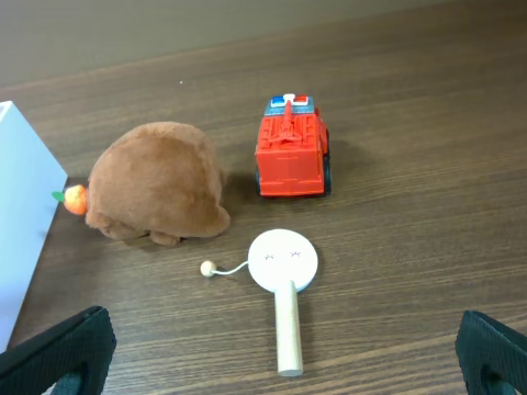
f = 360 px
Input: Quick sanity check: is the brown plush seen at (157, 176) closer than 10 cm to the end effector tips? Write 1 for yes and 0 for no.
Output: 0
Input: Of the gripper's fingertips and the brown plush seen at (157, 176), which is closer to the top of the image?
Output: the brown plush seen at (157, 176)
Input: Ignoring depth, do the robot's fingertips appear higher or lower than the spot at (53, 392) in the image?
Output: higher
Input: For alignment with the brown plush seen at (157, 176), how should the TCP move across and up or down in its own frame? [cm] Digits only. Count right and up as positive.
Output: -9.2, -2.1
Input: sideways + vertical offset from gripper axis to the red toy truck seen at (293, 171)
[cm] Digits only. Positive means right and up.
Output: 0.6, -2.5
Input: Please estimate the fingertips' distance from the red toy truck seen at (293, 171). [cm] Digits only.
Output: 18.5
